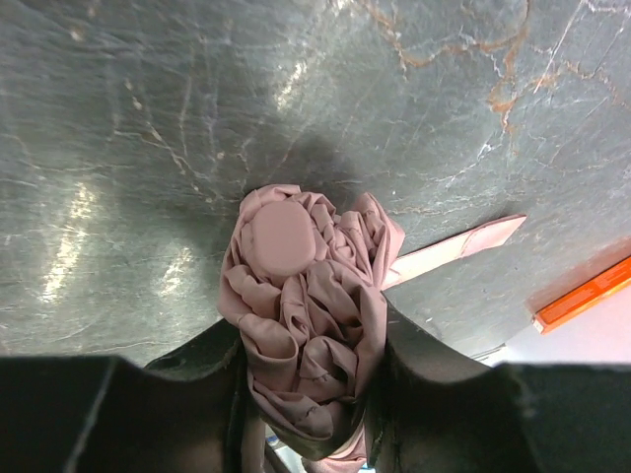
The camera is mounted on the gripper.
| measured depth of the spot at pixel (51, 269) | 4in |
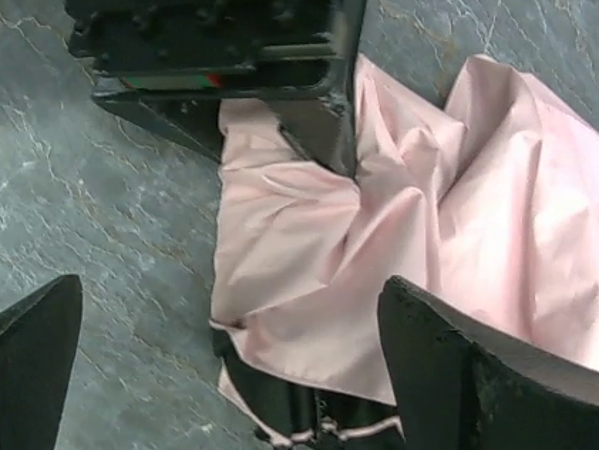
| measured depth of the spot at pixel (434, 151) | 8in |
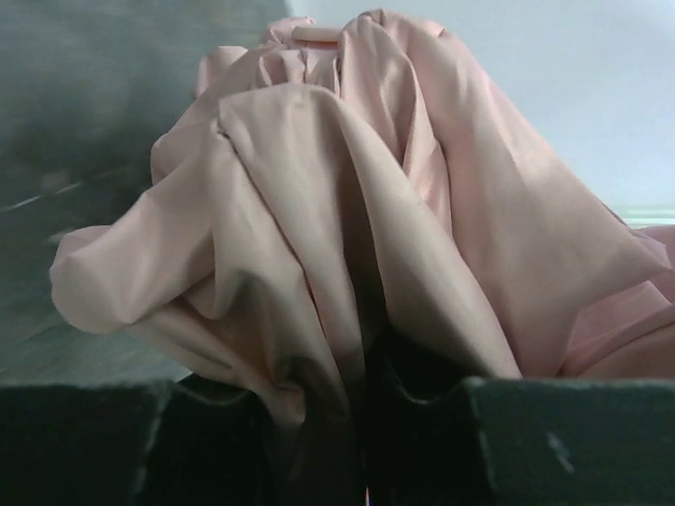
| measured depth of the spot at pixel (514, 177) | 3in |
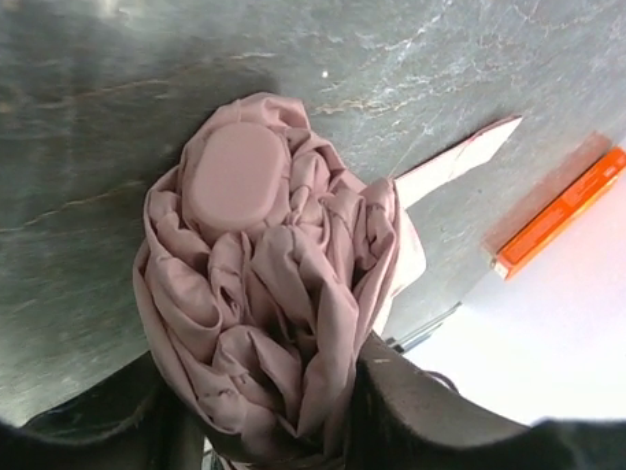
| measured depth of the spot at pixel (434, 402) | 3in |
